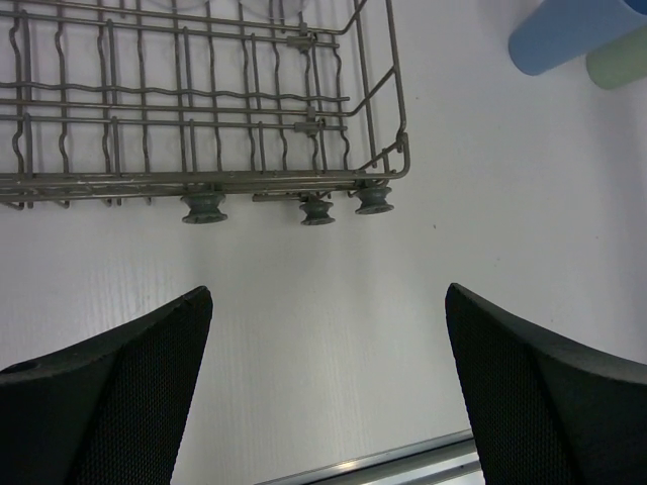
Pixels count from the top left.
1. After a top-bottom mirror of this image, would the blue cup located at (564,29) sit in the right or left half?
right
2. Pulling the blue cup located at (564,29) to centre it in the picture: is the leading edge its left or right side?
left
